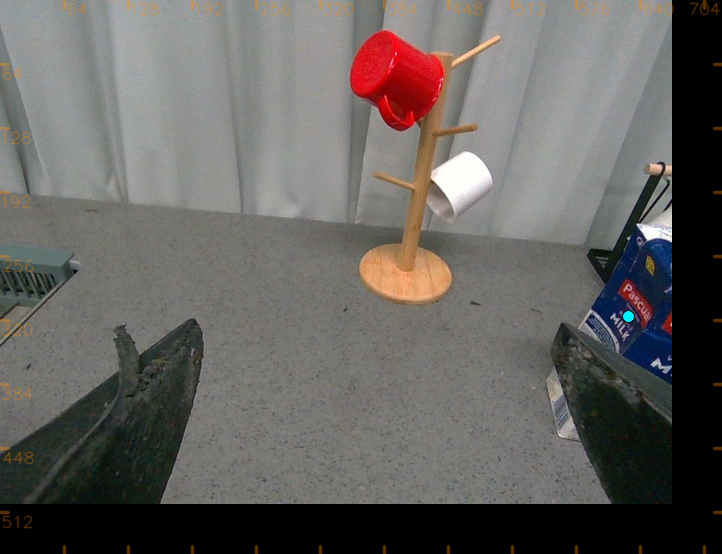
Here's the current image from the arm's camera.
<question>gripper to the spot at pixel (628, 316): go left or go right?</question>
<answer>Right</answer>
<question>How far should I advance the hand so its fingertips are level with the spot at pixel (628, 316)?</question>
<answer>193 mm</answer>
